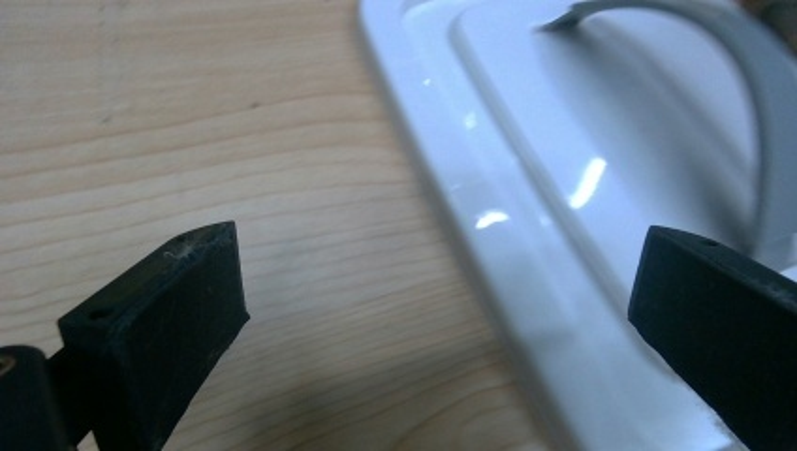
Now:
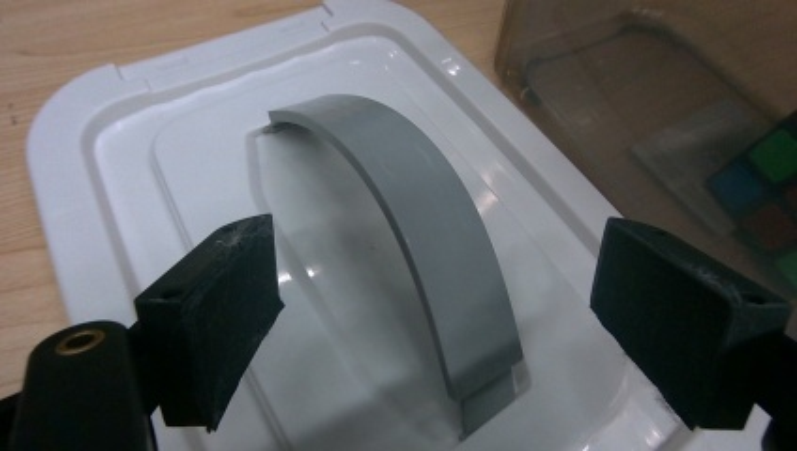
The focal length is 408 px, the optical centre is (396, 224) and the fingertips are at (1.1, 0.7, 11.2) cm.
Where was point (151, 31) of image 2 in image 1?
out of view
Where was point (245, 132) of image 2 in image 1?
[529, 25]
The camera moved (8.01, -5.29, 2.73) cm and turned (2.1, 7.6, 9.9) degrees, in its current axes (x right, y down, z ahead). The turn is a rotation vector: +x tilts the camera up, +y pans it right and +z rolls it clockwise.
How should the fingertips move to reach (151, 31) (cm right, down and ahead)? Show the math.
Match in image 1: out of view, so can't triangulate
Estimated depth ≈ 18.8 cm
Right of the camera ≈ -11.4 cm
Down from the camera ≈ -9.0 cm
Offset = (right, down, depth) - fingertips = (-11.4, -9.0, 18.8) - (1.1, 0.7, 11.2) = (-12.5, -9.7, 7.6) cm
Between the fingers? no
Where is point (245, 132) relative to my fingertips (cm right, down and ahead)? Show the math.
Match in image 1: (529, 25)
Lens distortion: small
Corrected for the turn = (529, 25) rotated by (-2.1, -7.6, -9.9) degrees = (437, 34)
Shift in x = 437 - 245 = 192 px
Pixels from centre = 437 - 396 = 41 px
Depth = (focal length × move right - pixels from centre × move ahead) / shift = (408 × 8.01 - 41 × 2.73) / 192 = (3268.08 - 111.93) / 192 = 3156.15 / 192 = 16.4 cm
Right of the camera = (x - centre x) × depth / focal length = (245 - 396) × 16.4 / 408 = -6.1 cm
Down from the camera = (y - centre y) × depth / focal length = (132 - 224) × 16.4 / 408 = -3.7 cm
Offset = (right, down, depth) - fingertips = (-6.1, -3.7, 16.4) - (1.1, 0.7, 11.2) = (-7.2, -4.4, 5.2) cm
Between the fingers? no
